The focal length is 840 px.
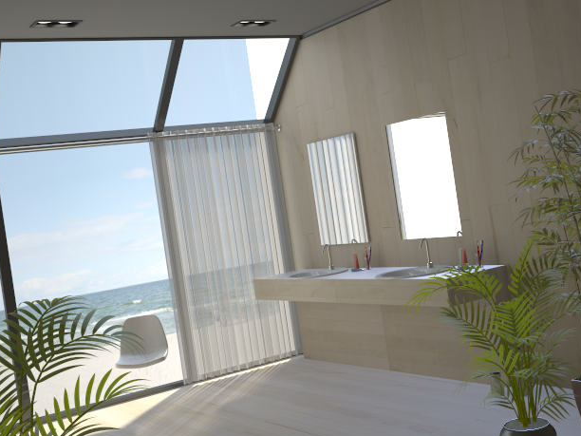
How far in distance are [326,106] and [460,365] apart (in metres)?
2.40

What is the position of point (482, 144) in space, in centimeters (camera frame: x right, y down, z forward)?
(126, -48, 547)

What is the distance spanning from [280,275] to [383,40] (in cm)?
218

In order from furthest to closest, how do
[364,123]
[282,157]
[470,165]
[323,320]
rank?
[282,157]
[323,320]
[364,123]
[470,165]

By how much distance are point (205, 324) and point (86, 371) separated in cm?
1043

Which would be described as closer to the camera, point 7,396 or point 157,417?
point 7,396

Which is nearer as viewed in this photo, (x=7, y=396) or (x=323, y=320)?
(x=7, y=396)

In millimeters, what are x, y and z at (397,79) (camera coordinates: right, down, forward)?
(779, -1011, 6098)

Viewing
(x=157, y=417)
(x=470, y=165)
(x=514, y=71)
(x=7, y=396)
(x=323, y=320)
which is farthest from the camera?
(x=323, y=320)

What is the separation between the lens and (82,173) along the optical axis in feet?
55.0

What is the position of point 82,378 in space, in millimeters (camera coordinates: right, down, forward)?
(-4083, 3145, 16626)

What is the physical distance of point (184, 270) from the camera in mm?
6987

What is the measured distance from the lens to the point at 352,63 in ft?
21.4

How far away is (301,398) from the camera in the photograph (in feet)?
19.5

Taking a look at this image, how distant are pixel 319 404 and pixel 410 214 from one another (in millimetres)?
1537

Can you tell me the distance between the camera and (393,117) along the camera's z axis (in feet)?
20.3

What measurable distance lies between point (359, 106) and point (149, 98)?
37.1ft

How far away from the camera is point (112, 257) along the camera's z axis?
16.9 meters

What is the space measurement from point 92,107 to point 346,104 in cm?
1120

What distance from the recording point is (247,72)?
17.7 meters

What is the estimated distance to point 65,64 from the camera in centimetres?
1671

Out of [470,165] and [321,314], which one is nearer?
[470,165]

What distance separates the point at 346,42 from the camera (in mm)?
6550
